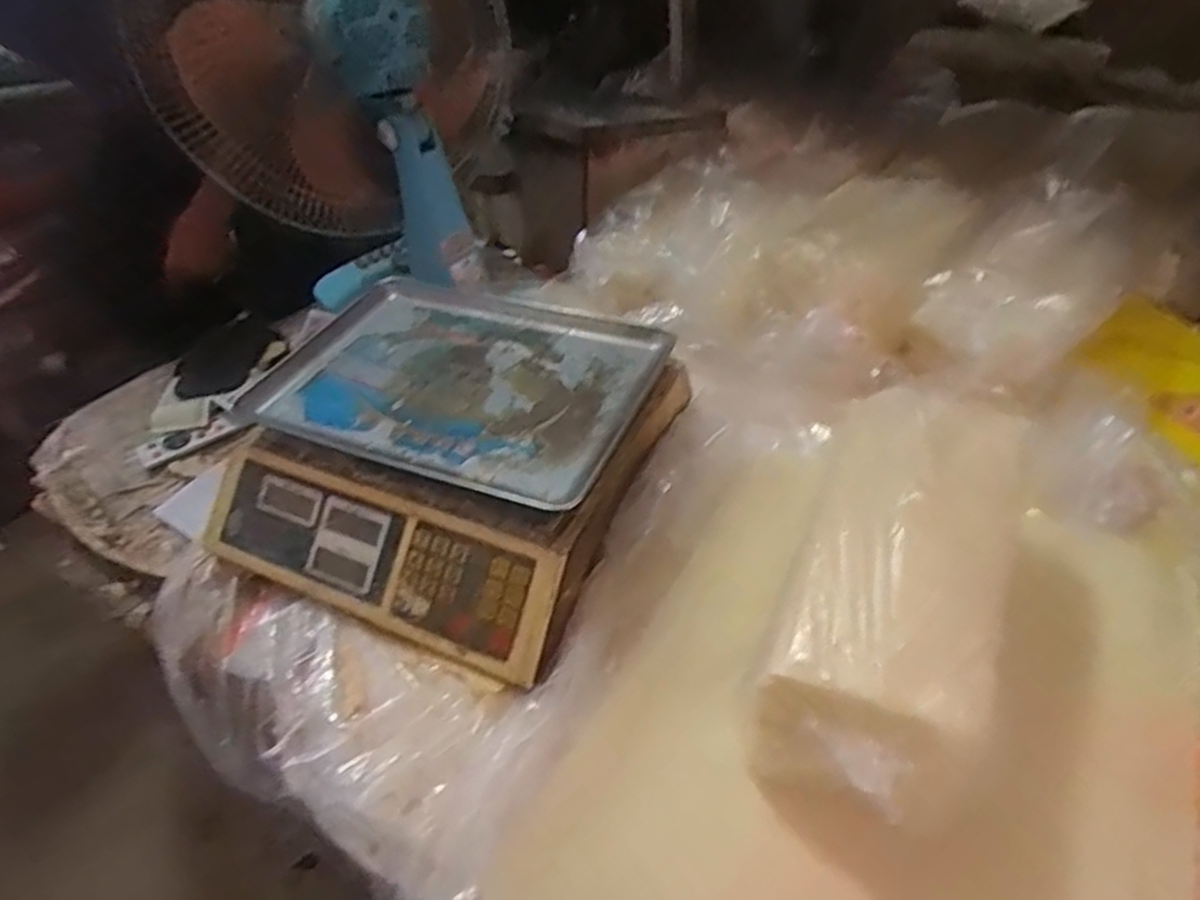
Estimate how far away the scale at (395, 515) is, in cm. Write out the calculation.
Edges: (233, 405), (594, 567)
True span ~ 35.4 cm
Span in the image = sqrt((594 - 233)**2 + (567 - 405)**2) = 396 px
Focal length ~ 740 px
Distance = focal length * true span / span in the image = 740 * 35.4 / 396 = 66.2 cm
